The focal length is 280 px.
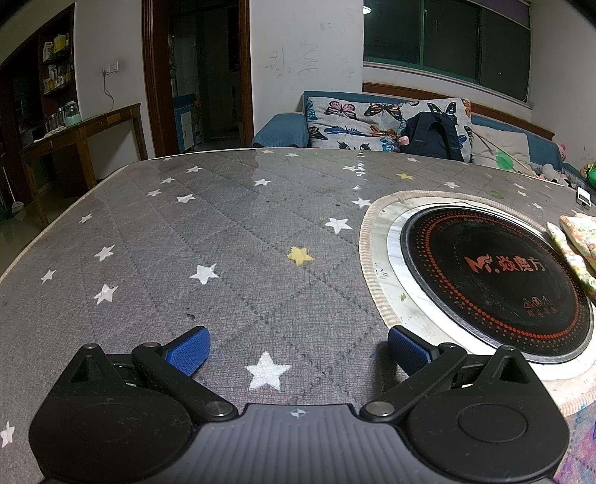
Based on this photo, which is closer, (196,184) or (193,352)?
(193,352)

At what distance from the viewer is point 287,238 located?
0.230 m

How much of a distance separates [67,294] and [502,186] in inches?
23.11

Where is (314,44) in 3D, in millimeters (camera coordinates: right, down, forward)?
(93, -1383, 1370)

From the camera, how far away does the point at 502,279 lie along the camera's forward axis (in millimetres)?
190

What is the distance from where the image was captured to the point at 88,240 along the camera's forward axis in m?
0.238

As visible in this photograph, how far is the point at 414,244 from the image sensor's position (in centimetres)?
22.9

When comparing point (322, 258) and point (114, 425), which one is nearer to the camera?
point (114, 425)

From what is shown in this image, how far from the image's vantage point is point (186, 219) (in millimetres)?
260

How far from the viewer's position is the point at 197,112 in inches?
110.26

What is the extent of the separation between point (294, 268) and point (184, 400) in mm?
143

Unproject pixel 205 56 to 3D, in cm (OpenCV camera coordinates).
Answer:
(-123.4, -270.1, 276.3)

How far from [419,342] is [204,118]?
3.796 m

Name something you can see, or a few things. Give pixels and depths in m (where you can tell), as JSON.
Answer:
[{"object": "dark backpack", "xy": [432, 138], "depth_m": 1.198}, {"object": "grey star-print tablecloth", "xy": [224, 242], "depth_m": 0.227}, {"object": "cooktop", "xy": [495, 279], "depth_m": 0.190}, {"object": "cloth", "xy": [576, 242]}, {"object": "wooden side table", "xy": [83, 137], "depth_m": 1.093}]

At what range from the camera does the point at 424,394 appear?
0.214 feet

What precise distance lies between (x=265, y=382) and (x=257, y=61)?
191.7 centimetres

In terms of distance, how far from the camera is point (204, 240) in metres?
0.230

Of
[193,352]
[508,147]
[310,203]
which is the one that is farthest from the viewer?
[508,147]
